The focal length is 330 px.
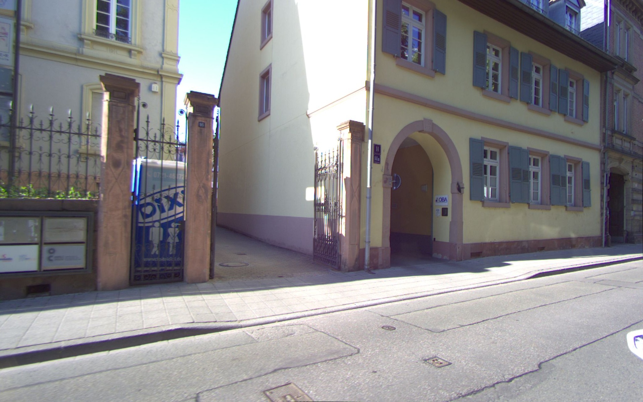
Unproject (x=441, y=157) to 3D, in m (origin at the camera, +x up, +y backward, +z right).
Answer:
(1.39, -10.41, 3.70)

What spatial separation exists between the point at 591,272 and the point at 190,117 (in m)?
10.2

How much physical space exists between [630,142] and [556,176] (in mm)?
8135

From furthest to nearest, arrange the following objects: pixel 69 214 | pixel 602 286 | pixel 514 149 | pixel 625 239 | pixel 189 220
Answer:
1. pixel 625 239
2. pixel 514 149
3. pixel 602 286
4. pixel 189 220
5. pixel 69 214

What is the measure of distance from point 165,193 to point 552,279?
8.48m

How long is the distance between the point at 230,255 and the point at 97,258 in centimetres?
413

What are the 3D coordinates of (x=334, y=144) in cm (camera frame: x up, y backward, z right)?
(158, -931, 30)

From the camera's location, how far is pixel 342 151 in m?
8.00

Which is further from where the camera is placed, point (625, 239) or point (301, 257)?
point (625, 239)

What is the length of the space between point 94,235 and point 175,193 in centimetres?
153

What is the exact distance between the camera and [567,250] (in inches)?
464

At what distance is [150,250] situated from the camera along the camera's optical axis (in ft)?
20.8

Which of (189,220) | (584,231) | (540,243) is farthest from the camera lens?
(584,231)

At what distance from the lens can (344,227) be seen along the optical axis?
7.93 meters

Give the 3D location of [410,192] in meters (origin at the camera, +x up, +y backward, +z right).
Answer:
(0.40, -12.66, 3.33)

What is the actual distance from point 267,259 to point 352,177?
3222mm

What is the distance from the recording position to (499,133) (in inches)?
447

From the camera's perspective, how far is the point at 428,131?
9802 mm

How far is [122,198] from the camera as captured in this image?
5.59 metres

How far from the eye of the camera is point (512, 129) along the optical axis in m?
11.8

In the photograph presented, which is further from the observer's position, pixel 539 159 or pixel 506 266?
pixel 539 159

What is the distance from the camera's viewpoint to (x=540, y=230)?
12537 mm

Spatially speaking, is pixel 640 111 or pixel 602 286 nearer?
pixel 602 286
